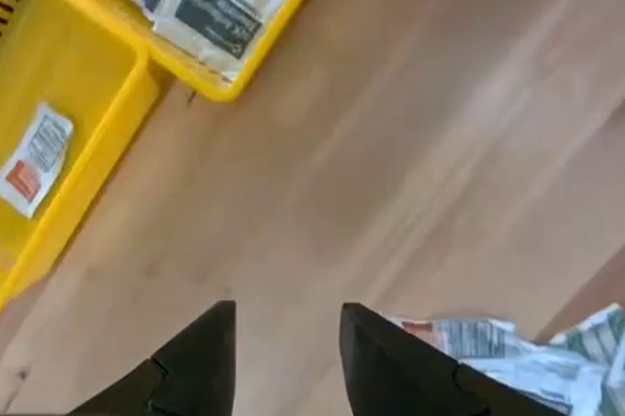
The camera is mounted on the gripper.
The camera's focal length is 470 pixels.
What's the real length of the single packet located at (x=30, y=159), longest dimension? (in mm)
Approx. 59 millimeters

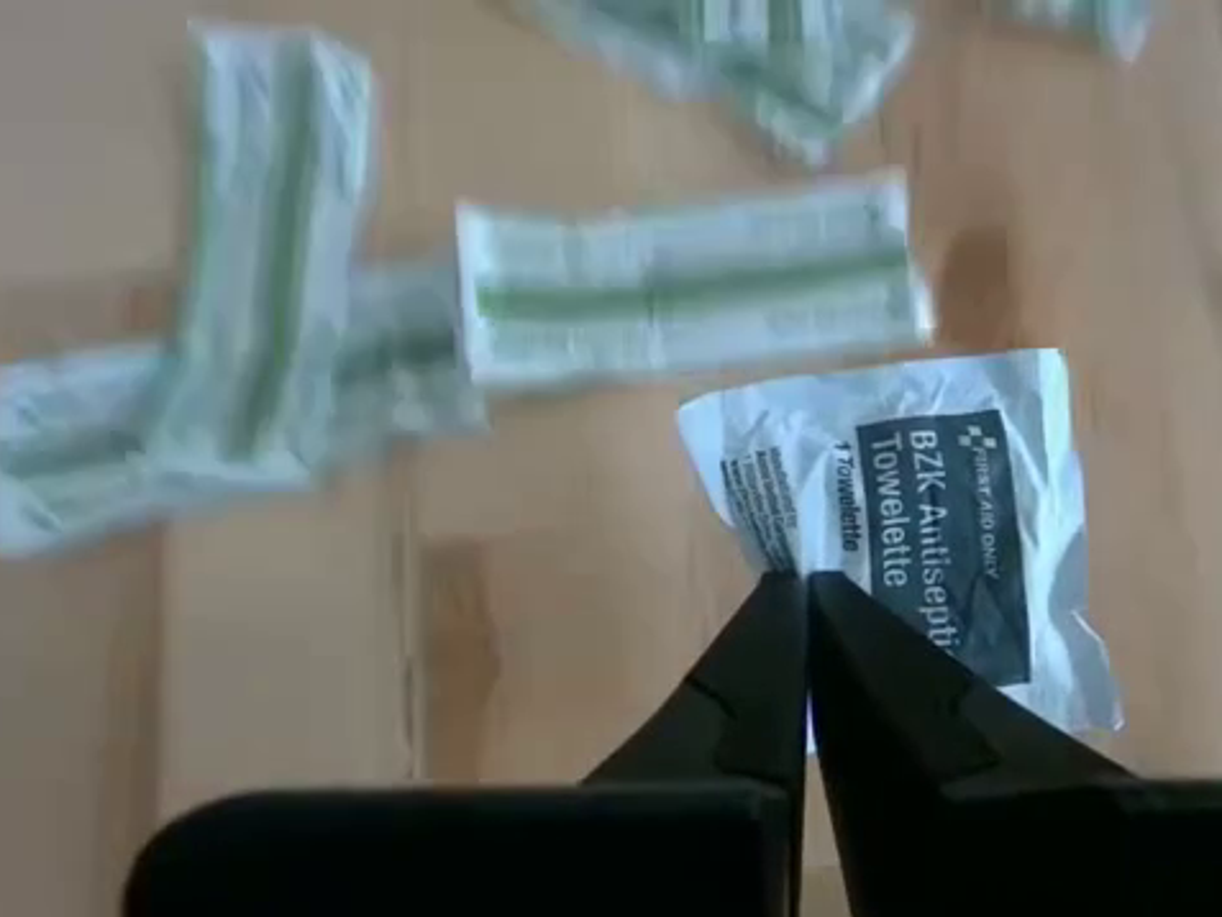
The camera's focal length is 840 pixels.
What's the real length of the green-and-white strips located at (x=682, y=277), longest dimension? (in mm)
Approx. 87 millimeters

